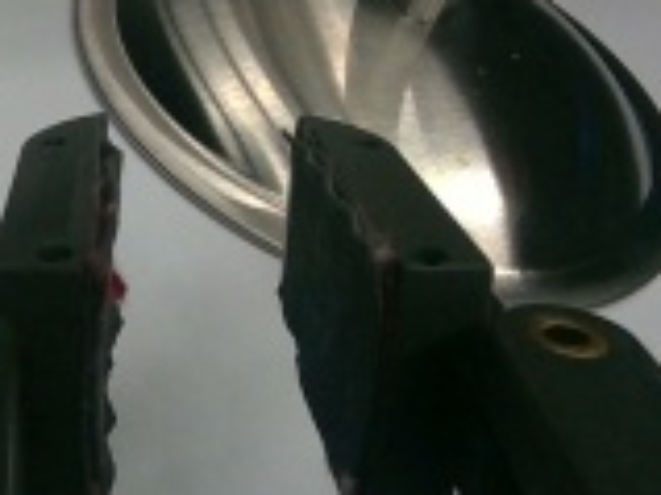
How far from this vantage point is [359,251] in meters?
0.084

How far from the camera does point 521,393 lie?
7.1 cm

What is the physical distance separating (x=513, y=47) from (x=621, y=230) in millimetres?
57

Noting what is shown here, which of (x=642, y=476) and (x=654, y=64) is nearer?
(x=642, y=476)

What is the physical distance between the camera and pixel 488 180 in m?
0.200

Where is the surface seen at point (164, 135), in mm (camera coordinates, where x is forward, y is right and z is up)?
(174, -32, 22)

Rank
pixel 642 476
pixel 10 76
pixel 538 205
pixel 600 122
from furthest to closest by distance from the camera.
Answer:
1. pixel 600 122
2. pixel 538 205
3. pixel 10 76
4. pixel 642 476

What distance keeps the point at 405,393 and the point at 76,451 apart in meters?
0.029

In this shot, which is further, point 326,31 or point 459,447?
point 326,31

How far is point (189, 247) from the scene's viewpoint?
6.38 inches

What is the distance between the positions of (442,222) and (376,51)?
13.7 centimetres

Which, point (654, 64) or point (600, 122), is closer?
point (600, 122)

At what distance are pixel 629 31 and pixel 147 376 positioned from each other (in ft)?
0.650

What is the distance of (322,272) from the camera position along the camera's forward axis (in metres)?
0.094

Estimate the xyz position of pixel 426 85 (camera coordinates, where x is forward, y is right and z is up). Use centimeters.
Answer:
(21.4, 2.1, 3.7)

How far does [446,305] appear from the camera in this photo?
3.13 inches

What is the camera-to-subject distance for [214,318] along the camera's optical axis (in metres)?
0.154

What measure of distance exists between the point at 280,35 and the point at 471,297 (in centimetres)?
14.1

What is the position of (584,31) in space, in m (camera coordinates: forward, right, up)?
(0.258, 0.066, 0.058)

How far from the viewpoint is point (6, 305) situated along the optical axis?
7.3cm

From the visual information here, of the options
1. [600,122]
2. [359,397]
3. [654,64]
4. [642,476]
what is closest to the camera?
[642,476]

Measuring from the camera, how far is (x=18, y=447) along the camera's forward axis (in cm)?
6.4
